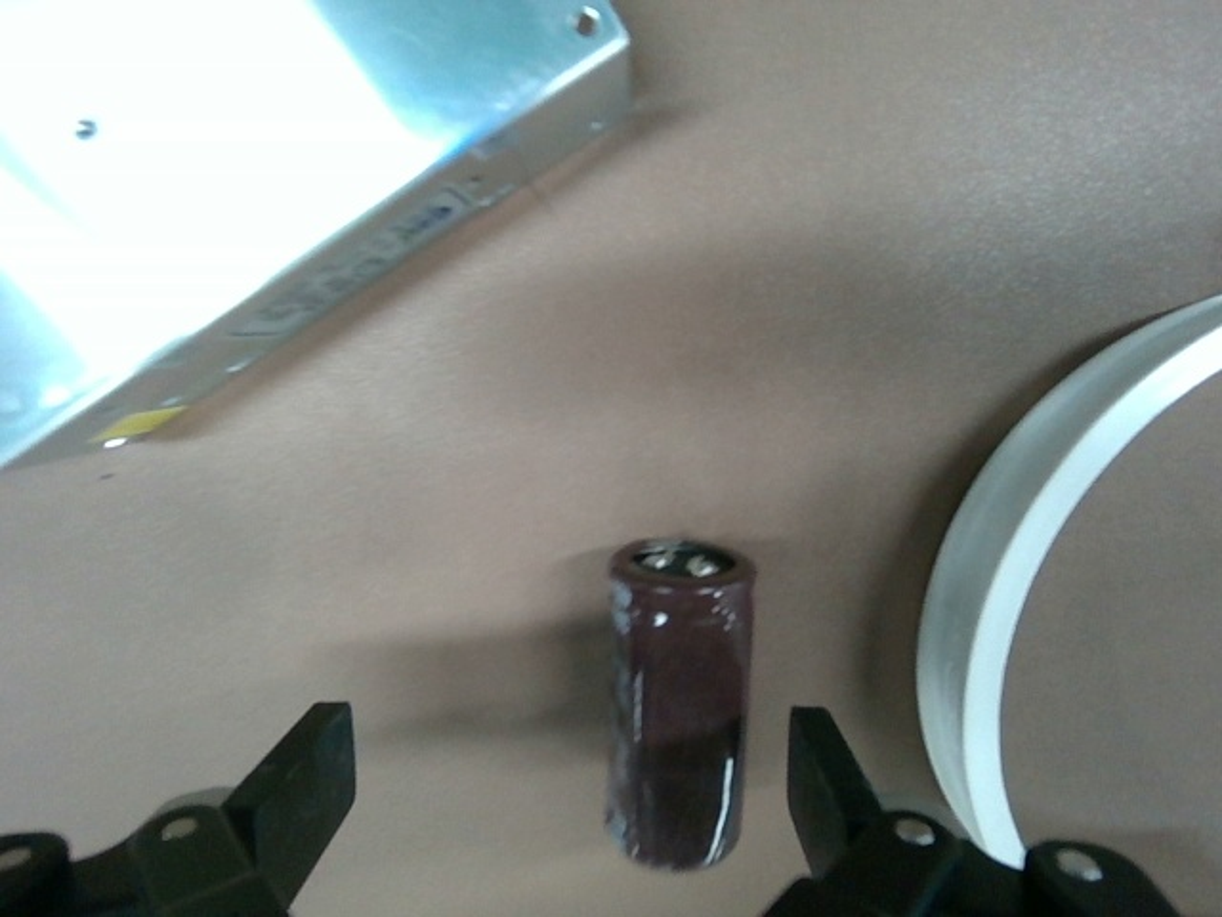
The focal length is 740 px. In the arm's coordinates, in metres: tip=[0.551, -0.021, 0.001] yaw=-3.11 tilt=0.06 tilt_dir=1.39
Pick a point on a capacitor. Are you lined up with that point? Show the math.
Capacitor: pixel (680, 736)
Going straight down, the gripper lands at: (573, 726)
Error right in the picture ≈ 0.023 m
Error up in the picture ≈ 0.011 m
Picture right, in the arm's axes = (cos(yaw), sin(yaw)) = (cos(-3.11), sin(-3.11)) = (-1.000, -0.032)
Picture up, in the arm's axes = (-sin(yaw), cos(yaw)) = (0.032, -1.000)
Move = error right * picture right + error up * picture up = 0.023 * (-1.000, -0.032) + 0.011 * (0.032, -1.000) = (-0.023, -0.012) m
Goal = tip + move = (0.551, -0.021) + (-0.023, -0.012) = (0.528, -0.033) m
Distance to move = sqrt((-0.023)^2 + (-0.012)^2) = 0.026 m
Lined up (within 0.02 m)? 0.026 >= 0.02, so no
